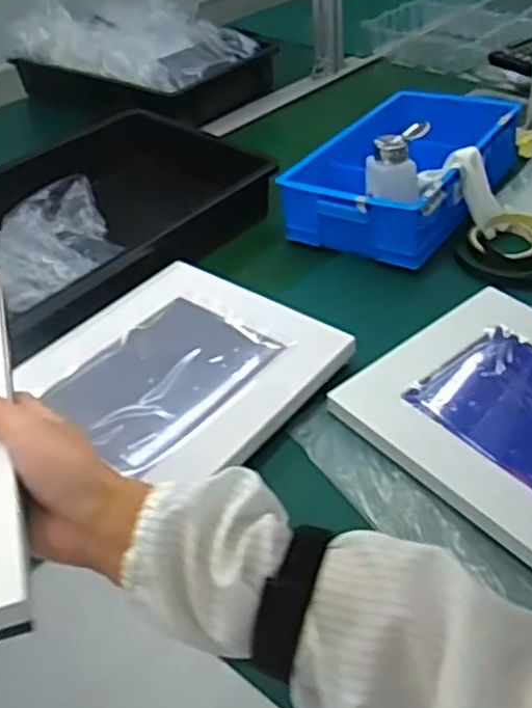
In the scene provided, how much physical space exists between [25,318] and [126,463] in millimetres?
203

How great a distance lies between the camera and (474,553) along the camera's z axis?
0.571 metres

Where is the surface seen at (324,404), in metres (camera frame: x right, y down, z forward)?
(0.057, 0.047, 0.702)

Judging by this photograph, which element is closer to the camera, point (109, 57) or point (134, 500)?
point (134, 500)

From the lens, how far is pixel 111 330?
773mm

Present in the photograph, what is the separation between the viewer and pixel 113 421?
0.683m

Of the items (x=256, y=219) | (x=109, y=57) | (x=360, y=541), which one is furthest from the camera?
(x=109, y=57)

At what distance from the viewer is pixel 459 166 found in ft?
2.797

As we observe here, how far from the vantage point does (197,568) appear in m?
0.373

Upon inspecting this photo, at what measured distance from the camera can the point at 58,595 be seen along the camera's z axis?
46.7 cm

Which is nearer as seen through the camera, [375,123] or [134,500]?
[134,500]

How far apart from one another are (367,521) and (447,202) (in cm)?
43.0

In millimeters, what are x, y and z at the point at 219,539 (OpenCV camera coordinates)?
(-22, 91, 373)

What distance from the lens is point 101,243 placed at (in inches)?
34.87

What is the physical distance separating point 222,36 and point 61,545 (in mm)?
1040

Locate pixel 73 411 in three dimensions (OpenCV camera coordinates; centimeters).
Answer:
(-17.4, 5.1, 69.3)

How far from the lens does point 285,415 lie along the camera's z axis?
65.9cm

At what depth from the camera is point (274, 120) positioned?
4.962 feet

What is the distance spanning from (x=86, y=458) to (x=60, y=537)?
0.042 m

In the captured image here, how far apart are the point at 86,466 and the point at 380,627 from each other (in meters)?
0.175

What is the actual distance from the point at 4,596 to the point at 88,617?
121 millimetres

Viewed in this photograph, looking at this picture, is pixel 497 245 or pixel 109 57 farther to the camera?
pixel 109 57

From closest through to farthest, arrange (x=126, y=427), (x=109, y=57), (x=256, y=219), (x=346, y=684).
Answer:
(x=346, y=684) < (x=126, y=427) < (x=256, y=219) < (x=109, y=57)
